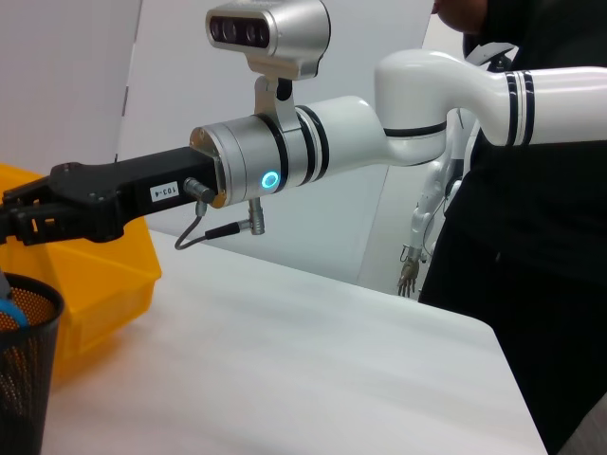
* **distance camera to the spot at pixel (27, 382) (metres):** 0.32
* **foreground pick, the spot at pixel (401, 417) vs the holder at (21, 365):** holder at (21, 365)
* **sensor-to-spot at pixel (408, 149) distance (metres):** 0.44
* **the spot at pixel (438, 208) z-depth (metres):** 2.27
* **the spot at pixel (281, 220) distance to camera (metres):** 0.86
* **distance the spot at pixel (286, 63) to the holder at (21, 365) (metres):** 0.23
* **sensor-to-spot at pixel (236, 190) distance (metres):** 0.39
